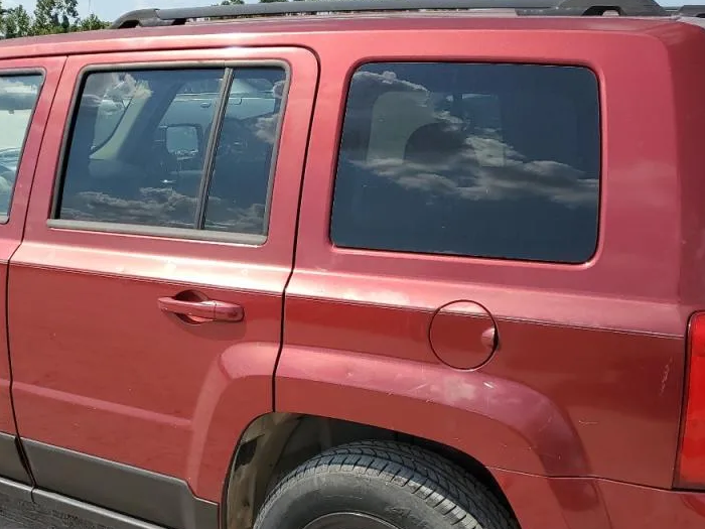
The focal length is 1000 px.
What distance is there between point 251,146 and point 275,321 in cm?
52

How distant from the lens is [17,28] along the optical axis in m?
65.4

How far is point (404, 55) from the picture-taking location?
2633 mm

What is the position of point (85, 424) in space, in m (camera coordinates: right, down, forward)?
(-0.85, 0.51, 3.10)

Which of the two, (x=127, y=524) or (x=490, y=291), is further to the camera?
(x=127, y=524)

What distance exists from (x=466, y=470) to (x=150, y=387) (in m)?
0.97

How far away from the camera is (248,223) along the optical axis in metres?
2.81

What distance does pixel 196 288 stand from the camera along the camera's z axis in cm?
279

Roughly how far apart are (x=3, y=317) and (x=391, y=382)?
56.4 inches

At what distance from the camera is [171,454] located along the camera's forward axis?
294cm

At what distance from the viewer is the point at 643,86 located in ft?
7.66

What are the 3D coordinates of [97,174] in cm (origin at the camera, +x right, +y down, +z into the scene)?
(-81, -28, 313)

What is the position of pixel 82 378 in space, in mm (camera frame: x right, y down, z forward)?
(-849, 356, 3066)

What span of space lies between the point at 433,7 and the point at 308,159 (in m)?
0.65

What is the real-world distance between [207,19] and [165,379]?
1307 millimetres

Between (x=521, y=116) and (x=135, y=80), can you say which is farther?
(x=135, y=80)

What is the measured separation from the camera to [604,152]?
2.35 meters

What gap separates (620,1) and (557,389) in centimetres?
100

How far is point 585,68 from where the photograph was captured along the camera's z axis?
2.41 metres

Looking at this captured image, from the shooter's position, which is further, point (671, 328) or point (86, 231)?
point (86, 231)

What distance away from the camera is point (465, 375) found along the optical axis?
242 cm
